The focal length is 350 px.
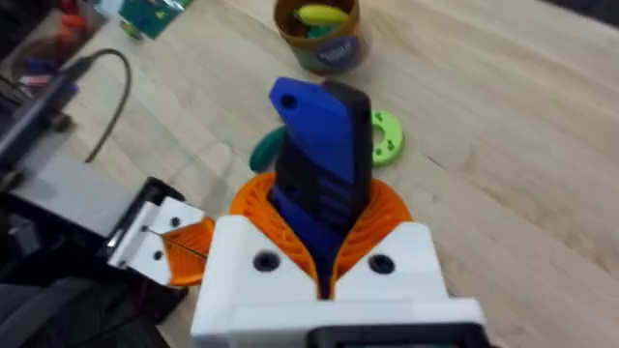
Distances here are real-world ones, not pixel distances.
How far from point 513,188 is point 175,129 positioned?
22.49 inches

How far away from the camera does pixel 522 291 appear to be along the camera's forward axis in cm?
42.6

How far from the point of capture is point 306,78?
0.631 meters

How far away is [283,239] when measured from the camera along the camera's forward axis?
13.1 centimetres

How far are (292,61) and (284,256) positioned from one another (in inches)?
23.13

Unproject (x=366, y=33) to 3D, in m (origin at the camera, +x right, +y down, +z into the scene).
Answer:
(0.093, -0.242, 0.630)

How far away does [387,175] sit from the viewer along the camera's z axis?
52.3 cm

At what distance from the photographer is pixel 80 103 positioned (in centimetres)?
76.8

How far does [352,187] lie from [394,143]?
389 millimetres

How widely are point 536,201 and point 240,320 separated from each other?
18.74 inches

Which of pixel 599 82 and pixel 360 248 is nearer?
pixel 360 248

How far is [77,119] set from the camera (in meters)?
0.750

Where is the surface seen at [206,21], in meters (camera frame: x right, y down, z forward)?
(-0.231, -0.318, 0.762)

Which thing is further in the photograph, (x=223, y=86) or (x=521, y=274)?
(x=223, y=86)

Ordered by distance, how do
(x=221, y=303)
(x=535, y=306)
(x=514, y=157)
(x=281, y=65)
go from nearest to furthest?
(x=221, y=303), (x=535, y=306), (x=514, y=157), (x=281, y=65)

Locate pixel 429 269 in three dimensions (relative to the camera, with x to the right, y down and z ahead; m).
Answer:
(0.037, 0.032, 0.114)

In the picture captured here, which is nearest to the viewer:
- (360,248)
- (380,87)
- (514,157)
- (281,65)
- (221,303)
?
(221,303)

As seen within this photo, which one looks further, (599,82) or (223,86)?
(223,86)

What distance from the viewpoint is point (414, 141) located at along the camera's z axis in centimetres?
53.1

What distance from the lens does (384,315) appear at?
0.315 ft

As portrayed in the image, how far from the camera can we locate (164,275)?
13.95 inches

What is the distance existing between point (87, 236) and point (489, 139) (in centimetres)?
53.8

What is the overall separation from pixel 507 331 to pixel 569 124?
288 millimetres
